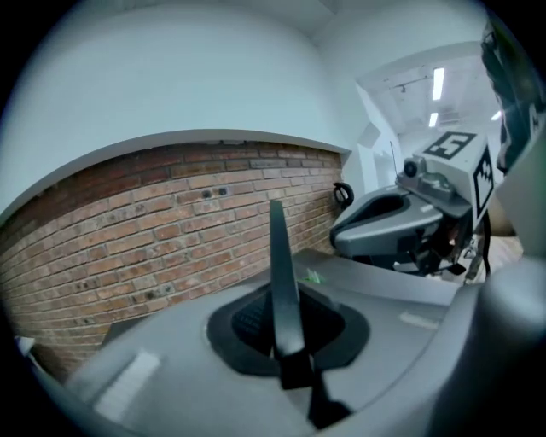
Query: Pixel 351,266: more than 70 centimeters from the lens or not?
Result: nope
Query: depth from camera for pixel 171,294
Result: 43.4 centimeters
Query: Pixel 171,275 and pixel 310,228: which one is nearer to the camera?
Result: pixel 171,275
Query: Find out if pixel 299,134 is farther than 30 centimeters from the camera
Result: yep
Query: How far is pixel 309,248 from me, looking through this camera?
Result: 82.6 centimeters
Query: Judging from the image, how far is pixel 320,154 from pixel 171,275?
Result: 119.3 centimeters
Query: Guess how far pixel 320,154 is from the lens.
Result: 91.9 centimeters
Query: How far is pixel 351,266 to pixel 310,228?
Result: 38.7 centimeters
